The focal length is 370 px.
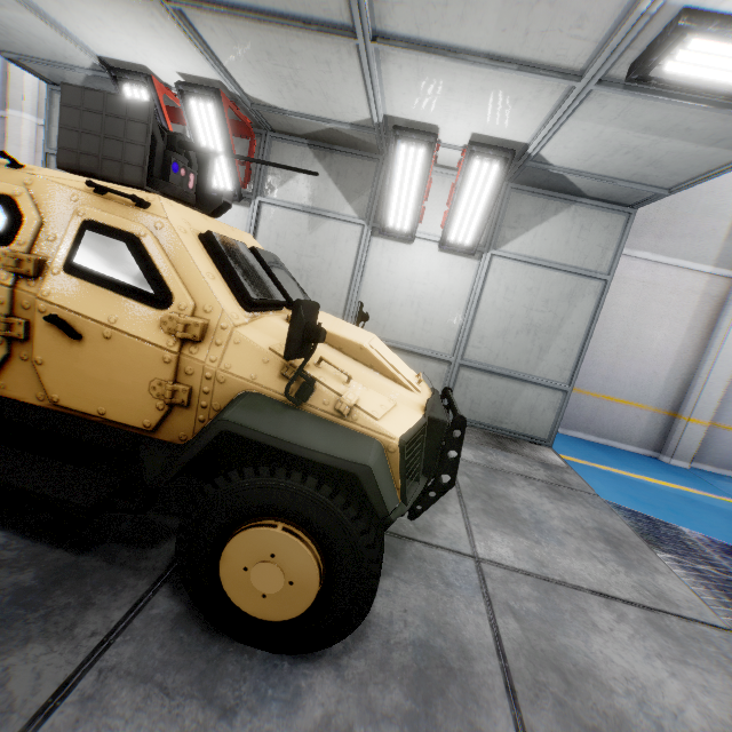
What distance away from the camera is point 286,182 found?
6188 mm

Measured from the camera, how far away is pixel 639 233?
7434mm

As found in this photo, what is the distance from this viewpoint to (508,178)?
5633mm

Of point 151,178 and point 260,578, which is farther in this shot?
point 151,178

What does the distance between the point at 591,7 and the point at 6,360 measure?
4308mm

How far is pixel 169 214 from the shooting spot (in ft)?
6.75

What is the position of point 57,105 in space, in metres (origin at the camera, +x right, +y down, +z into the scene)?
(-5.40, -4.56, 6.41)

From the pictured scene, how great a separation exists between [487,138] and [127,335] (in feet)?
15.7

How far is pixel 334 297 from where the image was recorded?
6430mm

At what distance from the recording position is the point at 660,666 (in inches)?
91.6

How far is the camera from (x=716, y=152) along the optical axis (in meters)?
3.80

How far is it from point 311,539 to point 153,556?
1.23 meters

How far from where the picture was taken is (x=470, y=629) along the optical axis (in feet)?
7.41

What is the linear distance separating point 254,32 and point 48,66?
4580 mm

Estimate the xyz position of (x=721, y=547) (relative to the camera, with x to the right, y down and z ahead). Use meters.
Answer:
(4.33, 2.21, 4.46)

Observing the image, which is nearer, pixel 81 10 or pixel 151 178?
pixel 151 178

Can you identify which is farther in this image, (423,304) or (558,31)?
(423,304)

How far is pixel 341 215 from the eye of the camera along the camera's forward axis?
6125mm

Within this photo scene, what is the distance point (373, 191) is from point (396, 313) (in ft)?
6.65

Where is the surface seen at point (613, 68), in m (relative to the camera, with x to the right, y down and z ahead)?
(2.03, -2.44, 3.00)

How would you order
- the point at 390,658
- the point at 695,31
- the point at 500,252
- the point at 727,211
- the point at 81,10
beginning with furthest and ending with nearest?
1. the point at 727,211
2. the point at 500,252
3. the point at 81,10
4. the point at 695,31
5. the point at 390,658

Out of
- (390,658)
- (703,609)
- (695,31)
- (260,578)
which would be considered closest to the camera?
(260,578)

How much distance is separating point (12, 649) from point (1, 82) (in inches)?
487
